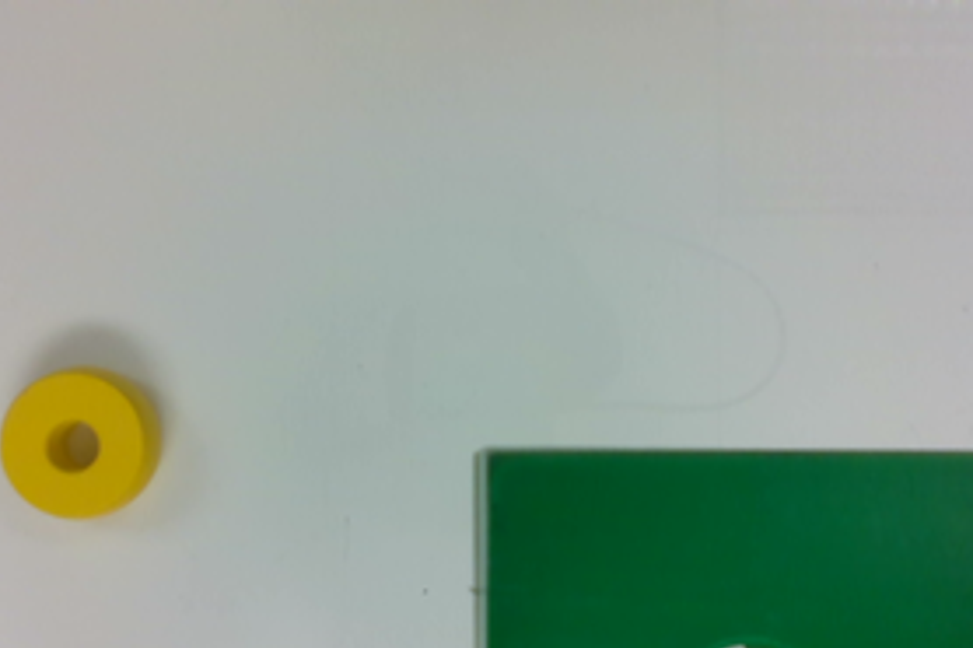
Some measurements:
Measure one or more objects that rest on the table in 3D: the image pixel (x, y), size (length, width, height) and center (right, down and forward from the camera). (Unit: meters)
1. yellow ring: [33, 453], [0.047, 0.044, 0.018], [-0.127, 0.038, 0.335] m

